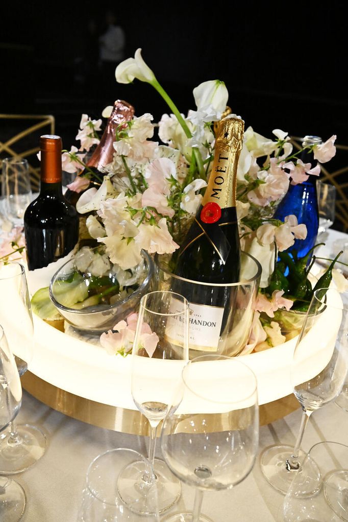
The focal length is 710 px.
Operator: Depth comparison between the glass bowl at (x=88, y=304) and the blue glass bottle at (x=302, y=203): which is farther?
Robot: The blue glass bottle.
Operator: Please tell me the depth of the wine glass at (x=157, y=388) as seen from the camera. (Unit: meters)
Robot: 0.756 m.
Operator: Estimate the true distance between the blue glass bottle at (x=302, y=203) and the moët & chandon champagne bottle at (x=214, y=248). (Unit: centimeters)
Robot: 28.3 cm.
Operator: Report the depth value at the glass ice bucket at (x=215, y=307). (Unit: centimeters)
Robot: 83.8 cm.
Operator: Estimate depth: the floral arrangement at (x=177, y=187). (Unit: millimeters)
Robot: 830 mm.
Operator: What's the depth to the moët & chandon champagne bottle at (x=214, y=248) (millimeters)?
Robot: 923 mm.
